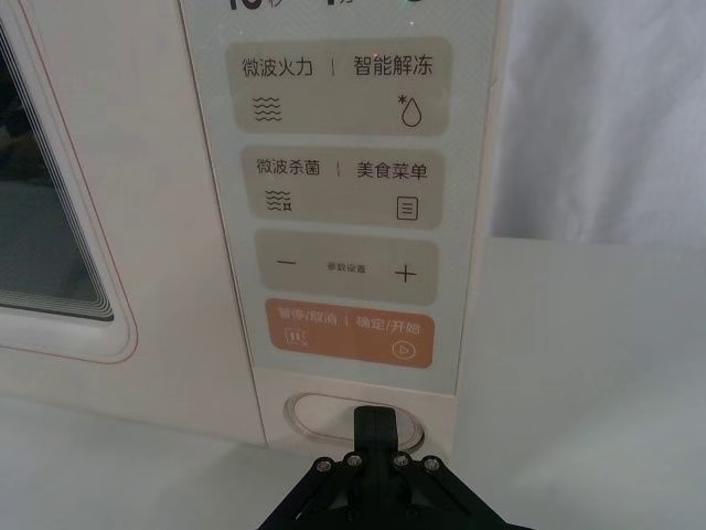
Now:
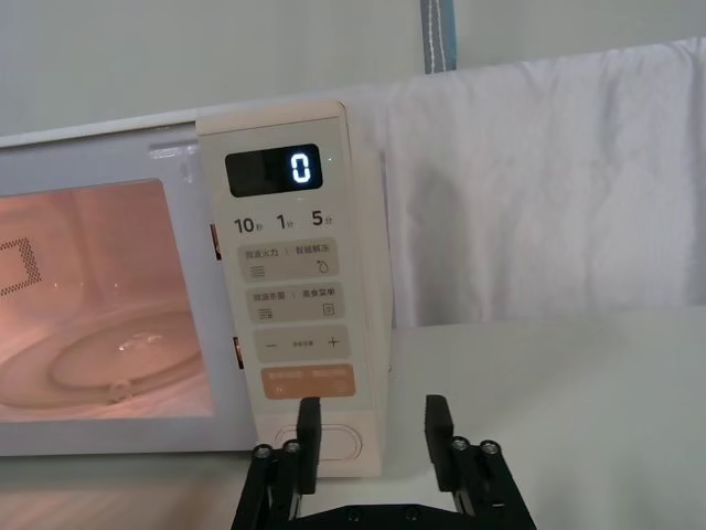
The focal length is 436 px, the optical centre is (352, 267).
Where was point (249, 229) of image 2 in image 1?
[253, 2]
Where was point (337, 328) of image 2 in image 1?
[417, 248]
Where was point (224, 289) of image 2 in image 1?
[201, 143]
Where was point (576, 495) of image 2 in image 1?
out of view
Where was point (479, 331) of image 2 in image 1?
[585, 257]
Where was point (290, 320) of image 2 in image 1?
[327, 221]
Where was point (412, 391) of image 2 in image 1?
[490, 333]
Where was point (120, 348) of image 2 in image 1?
hidden
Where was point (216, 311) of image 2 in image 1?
[188, 186]
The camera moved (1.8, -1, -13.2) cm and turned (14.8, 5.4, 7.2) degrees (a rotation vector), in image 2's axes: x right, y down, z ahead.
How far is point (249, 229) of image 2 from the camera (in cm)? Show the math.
Same point in image 1: (253, 2)
Lens distortion: small
With the camera's turn undone = (253, 2) rotated by (-14.8, -5.4, -7.2) degrees = (198, 148)
Parallax in y = 148 − 229 = -81 px
Pixels from centre = 148 − 267 = -119 px
Depth = (focal length × move down − pixels from centre × move ahead) / parallax = (436 × (-1) − (-119) × (-13.2)) / (-81) = (-436 − 1570.8) / (-81) = -2006.8 / (-81) = 24.8 cm
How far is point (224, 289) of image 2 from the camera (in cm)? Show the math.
Same point in image 1: (201, 143)
Lens distortion: small
With the camera's turn undone = (201, 143) rotated by (-14.8, -5.4, -7.2) degrees = (152, 278)
Parallax in x = 152 − 224 = -72 px
Pixels from centre = 152 − 352 = -200 px
Depth = (focal length × move right − pixels from centre × move ahead) / parallax = (436 × 1.8 − (-200) × (-13.2)) / (-72) = (784.8 − 2640) / (-72) = -1855.2 / (-72) = 25.8 cm
